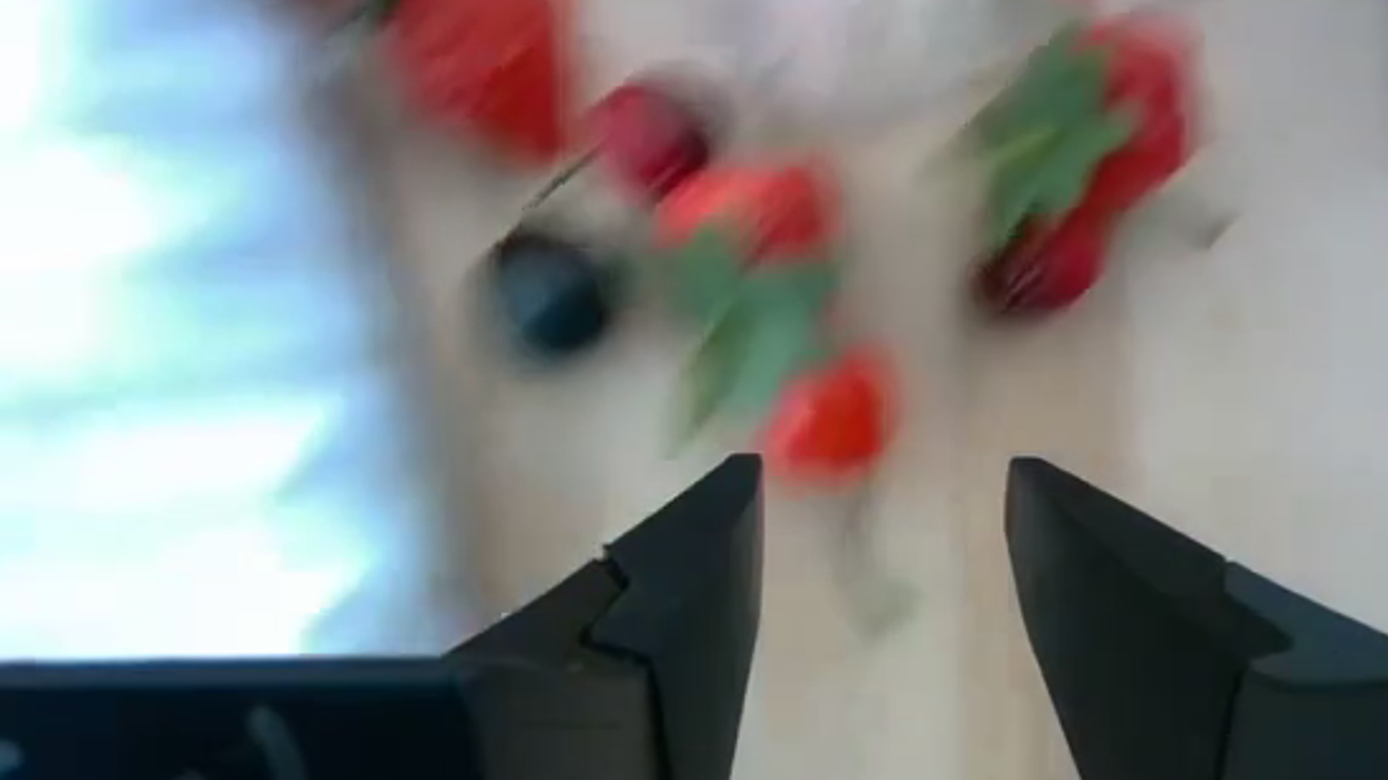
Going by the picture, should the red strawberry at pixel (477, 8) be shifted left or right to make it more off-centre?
left
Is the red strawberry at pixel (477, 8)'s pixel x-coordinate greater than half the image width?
no
